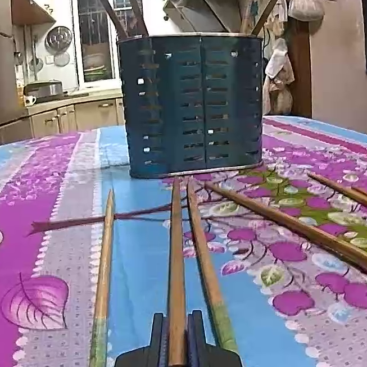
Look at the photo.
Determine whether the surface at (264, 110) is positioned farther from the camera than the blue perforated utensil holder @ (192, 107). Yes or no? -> Yes.
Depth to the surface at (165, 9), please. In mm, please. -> 3183
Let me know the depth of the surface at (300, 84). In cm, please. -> 156.4
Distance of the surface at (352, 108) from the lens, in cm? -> 161.1
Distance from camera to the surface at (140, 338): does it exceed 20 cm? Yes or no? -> No.
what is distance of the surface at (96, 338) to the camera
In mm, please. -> 123
